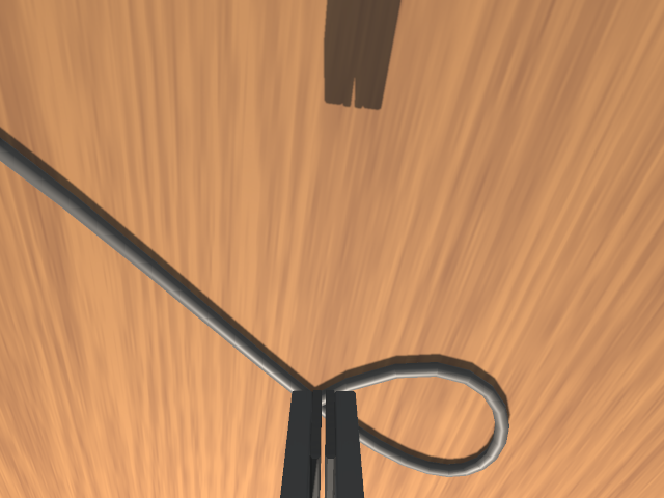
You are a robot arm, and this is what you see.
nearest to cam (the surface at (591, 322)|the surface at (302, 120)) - The surface at (302, 120)
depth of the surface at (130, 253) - 7.2 inches
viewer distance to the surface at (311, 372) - 8.7 inches
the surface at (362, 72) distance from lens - 5.7 inches
